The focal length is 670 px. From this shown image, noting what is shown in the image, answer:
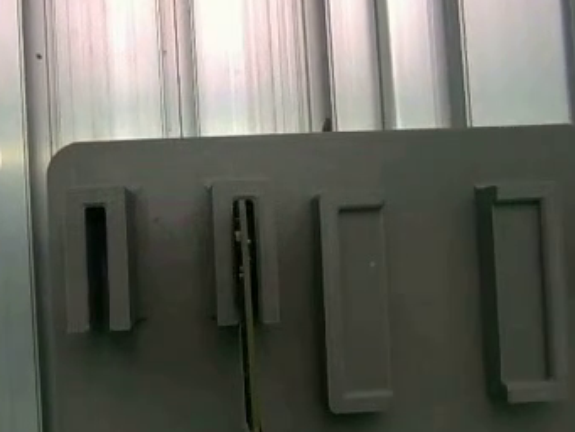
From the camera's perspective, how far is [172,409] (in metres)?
0.178

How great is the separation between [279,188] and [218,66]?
0.041 m

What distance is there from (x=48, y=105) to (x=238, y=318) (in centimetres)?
8.4

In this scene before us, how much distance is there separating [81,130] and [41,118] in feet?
0.043

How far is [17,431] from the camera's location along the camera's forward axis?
179 mm

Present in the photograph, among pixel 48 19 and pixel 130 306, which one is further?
pixel 48 19

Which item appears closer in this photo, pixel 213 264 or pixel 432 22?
pixel 213 264

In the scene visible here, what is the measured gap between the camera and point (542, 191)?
185 mm

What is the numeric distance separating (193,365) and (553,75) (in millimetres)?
135

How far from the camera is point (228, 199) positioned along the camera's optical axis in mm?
171

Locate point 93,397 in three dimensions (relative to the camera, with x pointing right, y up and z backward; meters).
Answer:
(-0.053, -0.049, -0.176)

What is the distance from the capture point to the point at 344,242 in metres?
0.178

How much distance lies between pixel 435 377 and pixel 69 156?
11.8 cm

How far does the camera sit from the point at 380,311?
180 millimetres

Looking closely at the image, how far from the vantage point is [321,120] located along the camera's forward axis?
0.645 feet

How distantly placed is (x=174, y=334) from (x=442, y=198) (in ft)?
0.271

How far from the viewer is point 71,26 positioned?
188 mm

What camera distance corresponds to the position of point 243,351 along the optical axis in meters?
0.169

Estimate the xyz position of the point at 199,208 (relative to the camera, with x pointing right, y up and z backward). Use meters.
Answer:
(-0.024, 0.002, -0.181)

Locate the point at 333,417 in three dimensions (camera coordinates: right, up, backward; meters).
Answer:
(0.012, -0.055, -0.184)
